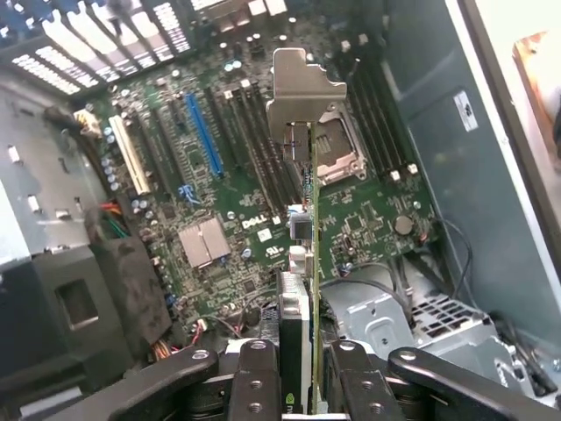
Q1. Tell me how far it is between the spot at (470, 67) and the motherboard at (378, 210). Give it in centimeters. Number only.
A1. 17.8

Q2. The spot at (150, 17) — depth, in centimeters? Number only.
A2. 29.0

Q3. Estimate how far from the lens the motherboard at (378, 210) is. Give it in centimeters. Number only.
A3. 38.1

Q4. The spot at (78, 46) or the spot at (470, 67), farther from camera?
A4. spot at (78, 46)

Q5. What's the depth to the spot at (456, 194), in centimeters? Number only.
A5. 32.9

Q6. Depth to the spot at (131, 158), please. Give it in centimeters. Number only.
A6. 36.0

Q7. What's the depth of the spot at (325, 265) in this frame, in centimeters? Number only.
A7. 38.0

